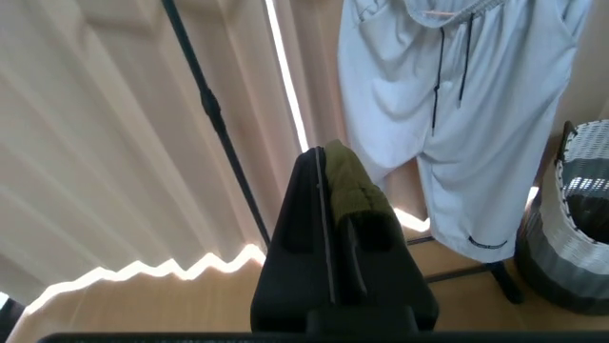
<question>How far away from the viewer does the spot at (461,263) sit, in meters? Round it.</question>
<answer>1.15 meters</answer>
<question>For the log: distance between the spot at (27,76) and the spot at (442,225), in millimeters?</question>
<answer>1181 millimeters</answer>
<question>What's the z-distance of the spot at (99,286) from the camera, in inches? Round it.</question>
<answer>56 inches</answer>
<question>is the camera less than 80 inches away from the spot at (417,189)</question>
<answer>Yes</answer>
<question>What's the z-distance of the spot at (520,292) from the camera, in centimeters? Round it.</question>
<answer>101 centimeters</answer>
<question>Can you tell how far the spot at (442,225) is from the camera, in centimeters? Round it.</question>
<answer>93 centimeters</answer>
